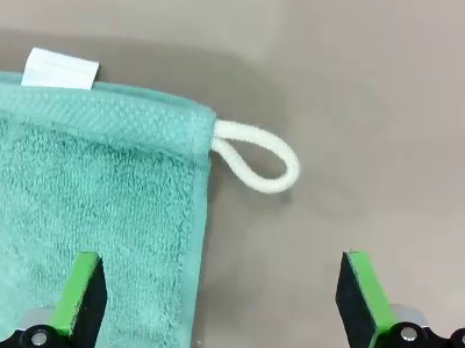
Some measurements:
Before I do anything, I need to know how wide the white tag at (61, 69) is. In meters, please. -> Best guess: 0.013 meters.
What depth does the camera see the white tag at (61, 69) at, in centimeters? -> It's 16.3 centimeters away.
